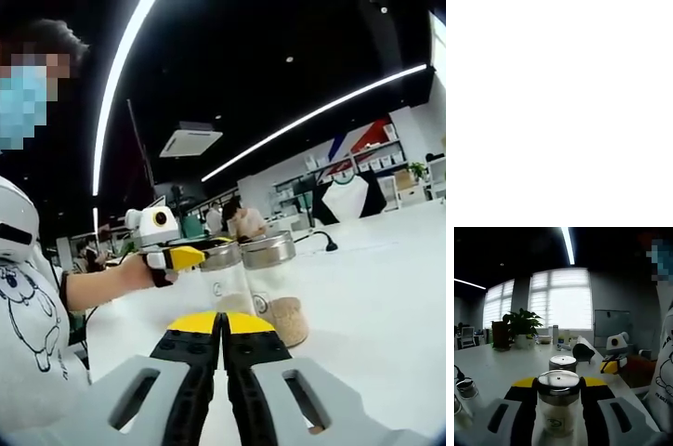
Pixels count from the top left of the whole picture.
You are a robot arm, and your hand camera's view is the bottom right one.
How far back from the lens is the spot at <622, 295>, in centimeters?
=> Estimated at 201.8 cm.
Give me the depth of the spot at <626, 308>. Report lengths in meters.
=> Roughly 2.020 m from the viewpoint.
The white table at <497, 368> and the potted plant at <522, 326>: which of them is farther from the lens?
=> Farther: the potted plant
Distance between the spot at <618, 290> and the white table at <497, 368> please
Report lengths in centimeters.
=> Estimated: 281.4 cm.
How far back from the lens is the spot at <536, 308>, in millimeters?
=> Depth: 2556 mm.
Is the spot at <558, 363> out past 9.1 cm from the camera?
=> Yes
